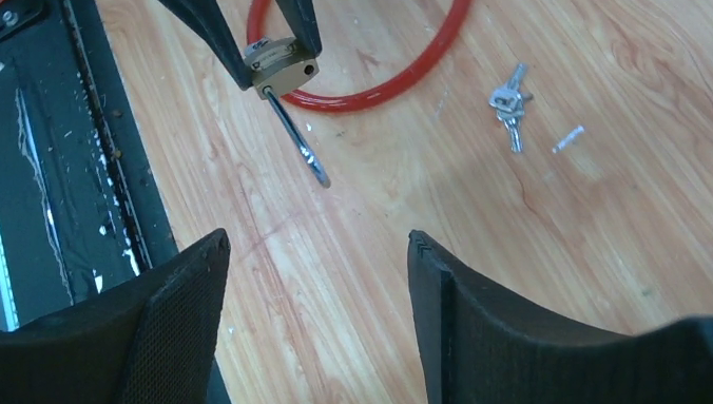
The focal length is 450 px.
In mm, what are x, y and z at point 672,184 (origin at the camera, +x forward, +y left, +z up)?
(296, -201, 12)

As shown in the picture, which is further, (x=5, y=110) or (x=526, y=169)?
(x=5, y=110)

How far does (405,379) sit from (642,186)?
19.9 cm

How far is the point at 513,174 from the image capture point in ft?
1.04

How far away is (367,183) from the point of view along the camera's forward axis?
337 millimetres

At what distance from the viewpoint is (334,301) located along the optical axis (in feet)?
1.06

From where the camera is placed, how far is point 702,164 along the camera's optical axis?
0.966 feet

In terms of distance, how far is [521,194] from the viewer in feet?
1.03

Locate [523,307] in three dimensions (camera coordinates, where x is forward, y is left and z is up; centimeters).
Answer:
(9.0, -3.2, -2.0)

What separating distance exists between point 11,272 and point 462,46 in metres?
0.42

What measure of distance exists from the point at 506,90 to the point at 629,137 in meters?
0.09

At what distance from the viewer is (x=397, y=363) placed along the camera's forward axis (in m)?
0.31

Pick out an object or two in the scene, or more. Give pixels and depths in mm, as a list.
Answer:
- held padlock [282, 65]: 196 mm

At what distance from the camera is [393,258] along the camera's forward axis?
32.2 cm

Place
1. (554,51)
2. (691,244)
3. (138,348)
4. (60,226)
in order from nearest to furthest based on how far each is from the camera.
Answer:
(138,348), (691,244), (554,51), (60,226)

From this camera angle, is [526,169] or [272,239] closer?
[526,169]

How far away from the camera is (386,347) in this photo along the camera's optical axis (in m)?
0.31

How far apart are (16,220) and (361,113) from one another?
0.32 metres
